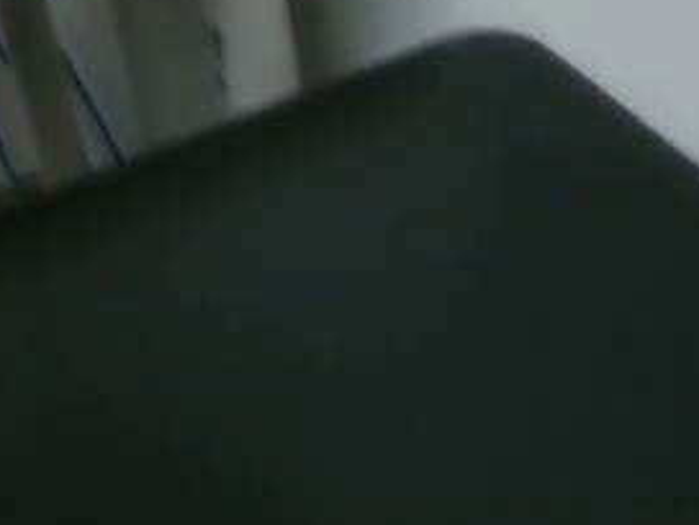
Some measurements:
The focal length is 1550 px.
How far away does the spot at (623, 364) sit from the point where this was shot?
around 18 in

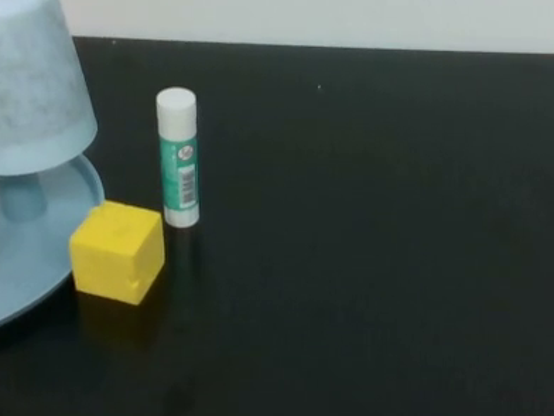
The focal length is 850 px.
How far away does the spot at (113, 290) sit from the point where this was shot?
around 15 in

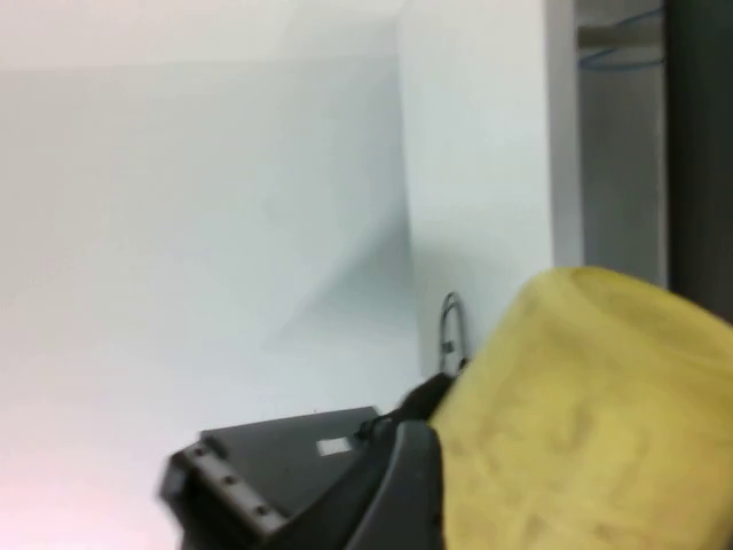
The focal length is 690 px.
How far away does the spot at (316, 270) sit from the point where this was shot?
around 56 in

